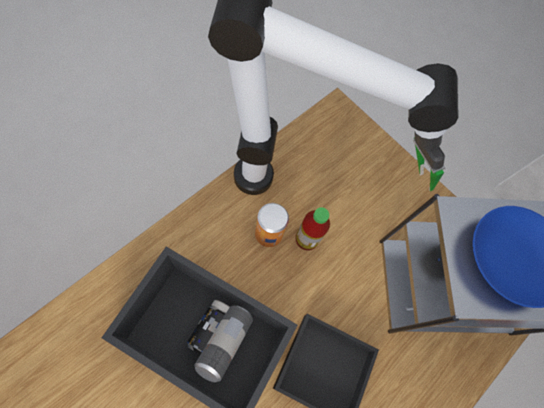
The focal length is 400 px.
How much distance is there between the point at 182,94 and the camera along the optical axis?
6.290ft

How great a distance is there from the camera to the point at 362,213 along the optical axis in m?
0.993

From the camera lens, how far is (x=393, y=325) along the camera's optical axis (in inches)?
34.83

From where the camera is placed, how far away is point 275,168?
1017 mm

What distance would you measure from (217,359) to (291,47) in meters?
0.519

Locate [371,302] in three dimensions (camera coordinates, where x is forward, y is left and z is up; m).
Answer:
(0.914, -0.227, -0.224)

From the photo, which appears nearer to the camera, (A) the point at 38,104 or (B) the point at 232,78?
(B) the point at 232,78

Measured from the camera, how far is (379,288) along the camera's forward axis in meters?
0.928

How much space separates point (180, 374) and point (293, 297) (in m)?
0.283

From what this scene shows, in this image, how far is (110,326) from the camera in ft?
2.405

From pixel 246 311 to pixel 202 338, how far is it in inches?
4.03

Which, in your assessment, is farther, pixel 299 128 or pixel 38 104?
pixel 38 104

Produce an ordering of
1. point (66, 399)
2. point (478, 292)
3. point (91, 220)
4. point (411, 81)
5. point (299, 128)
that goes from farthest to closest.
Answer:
point (91, 220) → point (299, 128) → point (66, 399) → point (478, 292) → point (411, 81)

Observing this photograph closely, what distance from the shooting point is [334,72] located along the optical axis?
0.581 metres

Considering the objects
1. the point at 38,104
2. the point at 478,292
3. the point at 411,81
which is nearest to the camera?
the point at 411,81

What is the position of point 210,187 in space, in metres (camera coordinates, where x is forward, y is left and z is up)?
(0.982, 0.150, 0.041)

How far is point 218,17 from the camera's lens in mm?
507

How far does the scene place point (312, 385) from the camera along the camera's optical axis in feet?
2.743

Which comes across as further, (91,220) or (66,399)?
(91,220)

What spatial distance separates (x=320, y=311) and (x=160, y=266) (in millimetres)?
364

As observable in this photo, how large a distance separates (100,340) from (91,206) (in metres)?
0.969

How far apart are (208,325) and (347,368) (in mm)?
312

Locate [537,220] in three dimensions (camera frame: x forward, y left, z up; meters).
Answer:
(0.678, -0.449, -0.028)
